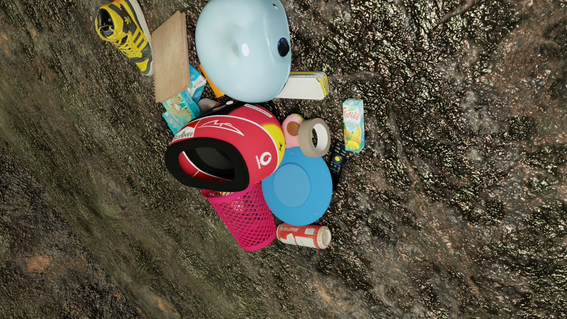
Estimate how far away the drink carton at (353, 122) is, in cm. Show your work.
Opposite edges: (352, 98), (354, 152)
Physical span parallel to the image plane ~ 12.4 cm
Span in pixels = sqrt((354 - 352)**2 + (152 - 98)**2) = 54 px
Focal length ~ 410 px
Depth = focal length * physical span / span in pixels = 410 * 12.4 / 54 = 94.1 cm
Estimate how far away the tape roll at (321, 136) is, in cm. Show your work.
Opposite edges: (314, 118), (314, 156)
Physical span parallel to the image plane ~ 9.5 cm
Span in pixels = 156 - 118 = 38 px
Depth = focal length * physical span / span in pixels = 410 * 9.5 / 38 = 102.5 cm
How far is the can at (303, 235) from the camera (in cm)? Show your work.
Opposite edges: (276, 231), (331, 238)
Physical span parallel to the image plane ~ 16.6 cm
Span in pixels = sqrt((331 - 276)**2 + (238 - 231)**2) = 55 px
Depth = focal length * physical span / span in pixels = 410 * 16.6 / 55 = 123.7 cm
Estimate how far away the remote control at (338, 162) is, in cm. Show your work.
Opposite edges: (344, 144), (333, 190)
Physical span parallel to the image plane ~ 12.3 cm
Span in pixels = sqrt((344 - 333)**2 + (190 - 144)**2) = 47 px
Depth = focal length * physical span / span in pixels = 410 * 12.3 / 47 = 107.3 cm
